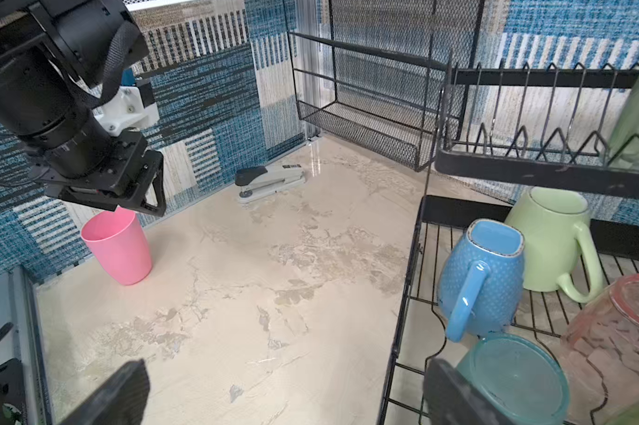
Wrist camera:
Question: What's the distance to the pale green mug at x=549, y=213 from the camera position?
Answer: 35.3 centimeters

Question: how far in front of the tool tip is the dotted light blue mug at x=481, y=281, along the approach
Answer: 19.2 centimeters

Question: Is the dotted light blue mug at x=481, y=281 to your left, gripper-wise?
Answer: nope

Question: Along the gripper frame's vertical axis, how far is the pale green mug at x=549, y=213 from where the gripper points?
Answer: down by 7.9 centimeters

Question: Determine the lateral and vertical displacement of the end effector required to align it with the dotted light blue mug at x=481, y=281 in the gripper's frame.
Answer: right by 19.7 centimeters and down by 12.1 centimeters

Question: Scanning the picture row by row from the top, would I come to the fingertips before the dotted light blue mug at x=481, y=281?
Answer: nope

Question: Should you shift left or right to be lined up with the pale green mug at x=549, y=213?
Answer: right

